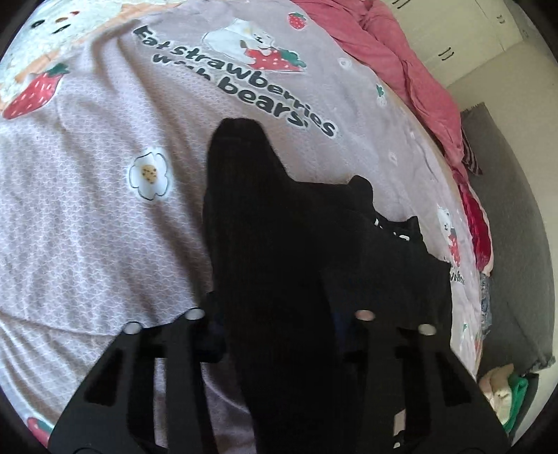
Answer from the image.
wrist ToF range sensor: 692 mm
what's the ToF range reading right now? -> 692 mm
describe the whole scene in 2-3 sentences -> A crumpled black cloth lies on a bed with a pale printed sheet, with black gripper fingers in front of it. A rumpled blanket runs along the far side of the bed, near a grey cushioned surface. A pale cabinet and part of a wall show at the top right.
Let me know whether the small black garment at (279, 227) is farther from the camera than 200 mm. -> nope
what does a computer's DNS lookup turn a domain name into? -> An IP address
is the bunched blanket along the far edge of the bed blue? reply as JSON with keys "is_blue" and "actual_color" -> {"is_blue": false, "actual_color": "pinkish red"}
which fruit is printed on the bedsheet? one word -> Strawberry
